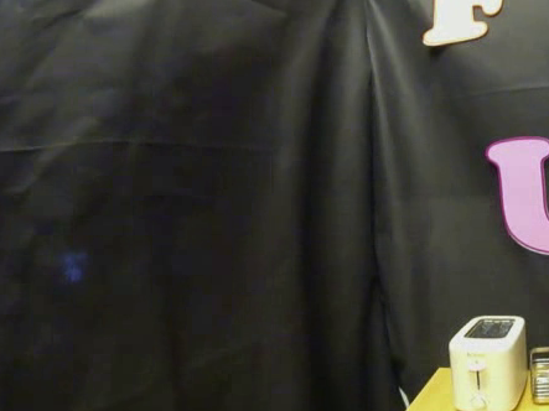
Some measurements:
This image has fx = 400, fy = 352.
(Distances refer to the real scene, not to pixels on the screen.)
Measured point to point, the spot at pixel <233, 120> and the spot at pixel <353, 354> are 60.5 centimetres apart.
The estimated depth of the spot at pixel <222, 24> from the camera is 73.3 centimetres.
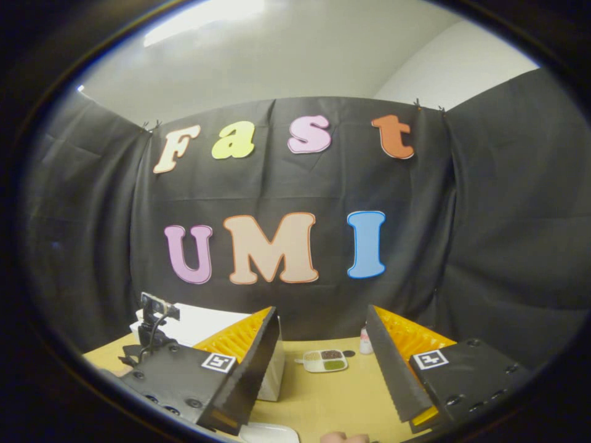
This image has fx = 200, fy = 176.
Measured point to point, the spot at pixel <168, 286> and the spot at pixel <433, 165> are 140.5 centimetres apart.
The estimated depth of the spot at pixel <479, 163> from the camera is 51.3 centimetres.
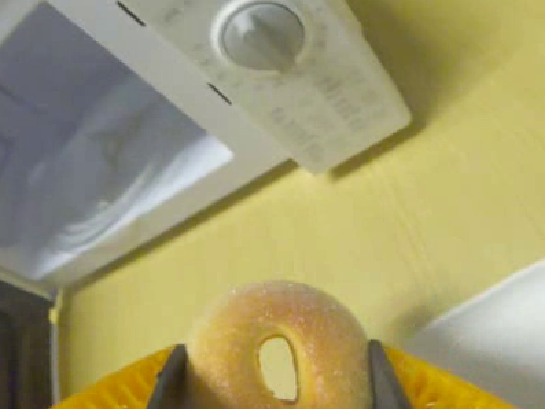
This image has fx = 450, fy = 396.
Measured point to point, the spot at pixel <295, 104> and the spot at pixel <111, 308> are 27.5 centimetres apart.
The estimated depth of the spot at pixel <438, 169> from the camera is 25.9 centimetres.
